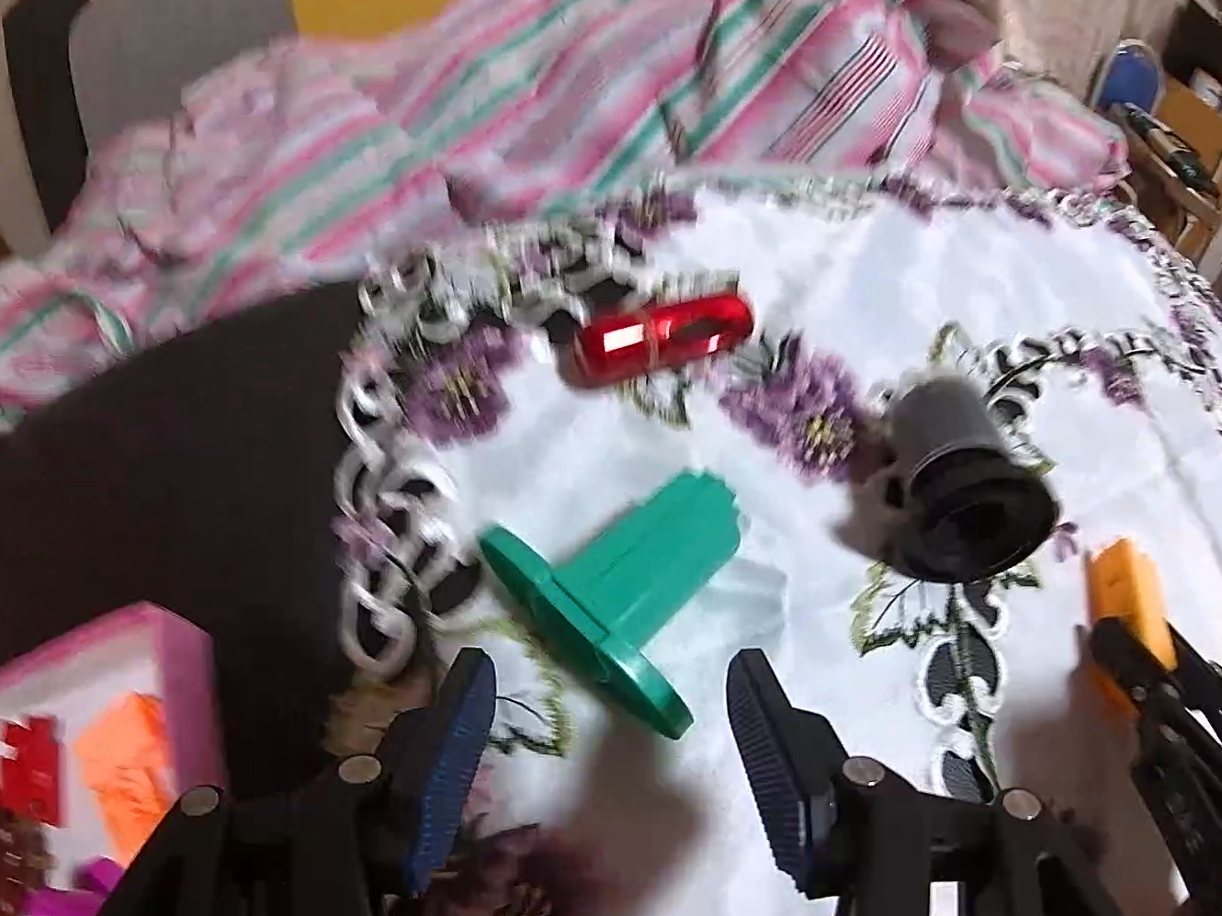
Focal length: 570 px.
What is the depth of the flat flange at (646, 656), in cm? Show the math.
Real size ≈ 5.8 cm
Endpoints: (608, 523), (670, 739)
Apparent size = sqrt((670 - 608)^2 + (739 - 523)^2) = 225 px
Depth = focal length * real size / apparent size = 570 * 5.8 / 225 = 14.7 cm
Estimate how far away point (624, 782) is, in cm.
14.3
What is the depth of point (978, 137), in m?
0.321
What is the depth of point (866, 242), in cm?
26.6
